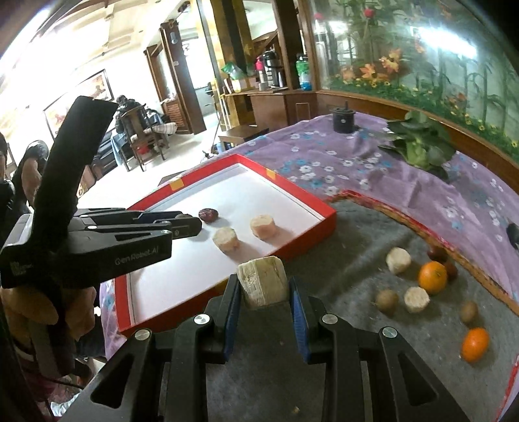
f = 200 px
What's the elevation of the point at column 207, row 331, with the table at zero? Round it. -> Approximately 10 cm.
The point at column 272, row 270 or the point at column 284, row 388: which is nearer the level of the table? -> The point at column 284, row 388.
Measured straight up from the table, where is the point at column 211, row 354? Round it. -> Approximately 10 cm.
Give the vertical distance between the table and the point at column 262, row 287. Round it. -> Approximately 8 cm.
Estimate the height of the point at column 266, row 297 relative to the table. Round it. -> Approximately 8 cm.
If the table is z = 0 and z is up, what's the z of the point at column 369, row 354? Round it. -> Approximately 9 cm.
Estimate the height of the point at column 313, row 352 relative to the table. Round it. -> Approximately 10 cm.
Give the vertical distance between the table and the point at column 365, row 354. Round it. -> Approximately 9 cm.
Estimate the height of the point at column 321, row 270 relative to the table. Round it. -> Approximately 0 cm.
